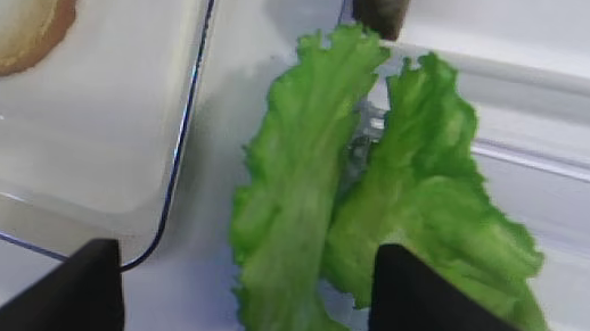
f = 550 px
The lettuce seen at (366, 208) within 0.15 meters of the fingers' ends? Yep
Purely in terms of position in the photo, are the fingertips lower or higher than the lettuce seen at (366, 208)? Lower
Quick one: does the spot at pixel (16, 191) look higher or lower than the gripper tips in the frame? Higher
